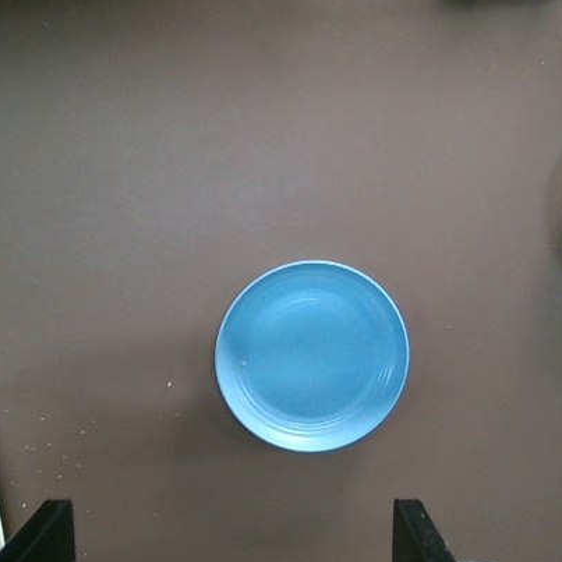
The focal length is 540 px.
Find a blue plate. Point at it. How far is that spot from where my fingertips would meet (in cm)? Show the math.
Where the fingertips would meet: at (235, 508), depth ≈ 16.4 cm
Blue plate: at (313, 354), depth ≈ 56.6 cm
Ahead = object depth − fingertip depth = 56.6 − 16.4 = 40.2 cm
Right of the fingertips ≈ 5.6 cm
Down from the fingertips ≈ -0.9 cm
Total distance = √(ahead² + right² + down²) = √(40.2² + 5.6² + (-0.9)²) = 40.6 cm
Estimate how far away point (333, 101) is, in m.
0.552
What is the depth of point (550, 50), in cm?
56.5
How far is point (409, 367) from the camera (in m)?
0.584
